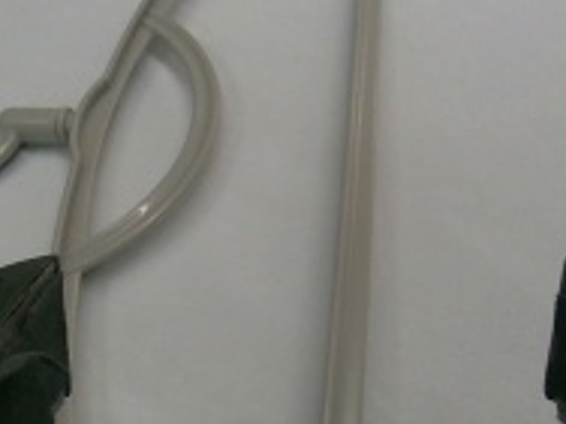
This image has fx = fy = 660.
Verify: the point at (513, 323) has smaller depth from the camera than the point at (380, 67). (yes/no)
Yes.
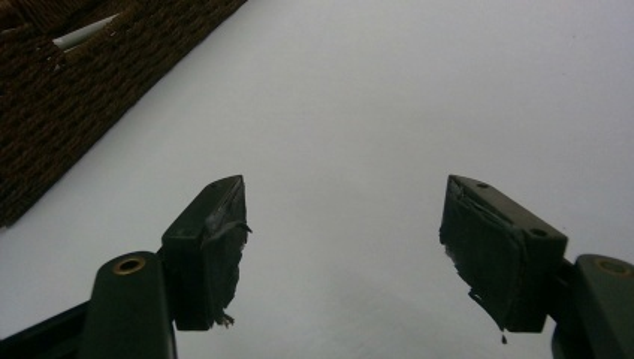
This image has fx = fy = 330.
Verify: the point at (322, 87) has smaller depth from the camera than the point at (437, 129). (yes/no)
No.
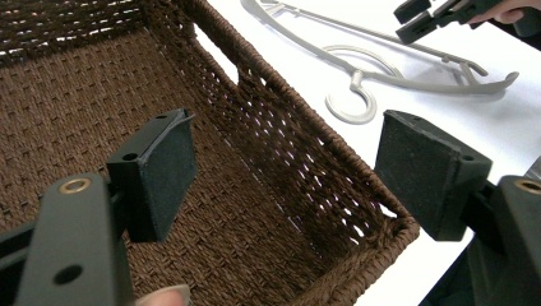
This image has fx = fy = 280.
Verify: the point at (319, 281) has smaller depth from the camera than the point at (15, 72). (yes/no)
Yes.
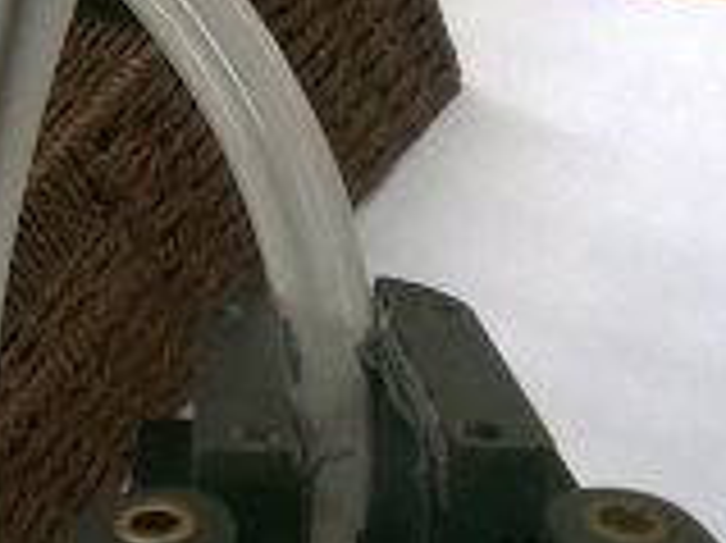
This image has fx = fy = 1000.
Verify: the point at (687, 29) has smaller depth from the camera than the point at (700, 390). (yes/no)
No.
